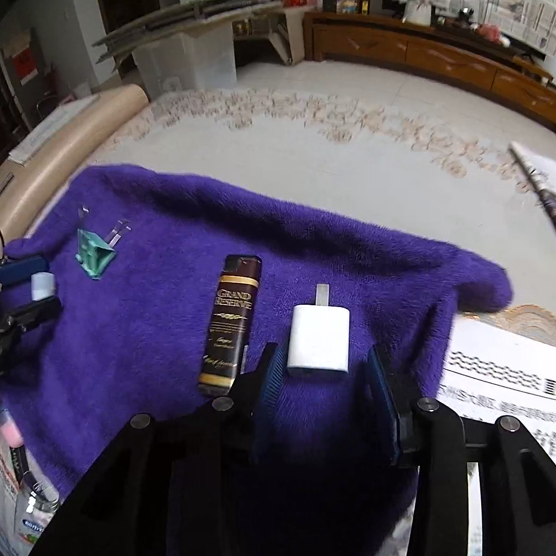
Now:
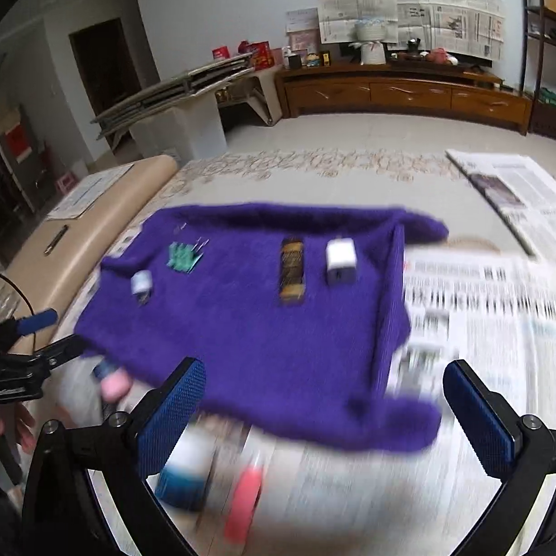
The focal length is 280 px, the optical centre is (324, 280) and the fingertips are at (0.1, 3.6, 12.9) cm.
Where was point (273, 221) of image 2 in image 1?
[217, 214]
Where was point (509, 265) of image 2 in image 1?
out of view
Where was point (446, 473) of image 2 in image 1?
out of view
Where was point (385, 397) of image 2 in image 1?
out of view
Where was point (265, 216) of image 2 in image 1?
[206, 204]
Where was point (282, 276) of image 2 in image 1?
[210, 337]
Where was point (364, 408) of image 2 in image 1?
out of view
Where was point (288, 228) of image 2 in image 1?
[241, 231]
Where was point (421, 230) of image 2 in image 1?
[478, 292]
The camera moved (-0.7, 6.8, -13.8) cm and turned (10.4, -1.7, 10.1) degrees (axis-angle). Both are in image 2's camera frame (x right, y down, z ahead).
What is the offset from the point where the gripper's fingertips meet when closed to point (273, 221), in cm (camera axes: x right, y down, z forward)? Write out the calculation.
Same point in image 1: (217, 214)
Lens distortion: small
Without the rotation = (217, 214) rotated by (-10.4, 1.7, -10.1) degrees = (223, 284)
Disparity in y = 284 − 221 = 63 px
Pixels from centre = 284 − 280 = 4 px
Depth = (focal length × move down − pixels from centre × move ahead) ÷ disparity = (280 × 6.8 − 4 × (-13.8)) ÷ 63 = (1904 − (-55.2)) ÷ 63 = 1959.2 ÷ 63 = 31.1 cm
Right of the camera ≈ -5.9 cm
Down from the camera ≈ -6.7 cm
Offset = (right, down, depth) − fingertips = (-5.9, -6.7, 31.1) − (0.1, 3.6, 12.9) = (-6.0, -10.3, 18.2) cm
If I closed now, would that point be between the fingertips? no
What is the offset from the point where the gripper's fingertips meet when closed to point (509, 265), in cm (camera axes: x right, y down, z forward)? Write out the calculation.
Same point in image 1: out of view, so can't triangulate
Depth by eye ≈ 24.3 cm
Right of the camera ≈ 19.0 cm
Down from the camera ≈ -1.5 cm
Offset = (right, down, depth) − fingertips = (19.0, -1.5, 24.3) − (0.1, 3.6, 12.9) = (18.9, -5.1, 11.4) cm
If I closed now, would that point be between the fingertips? no
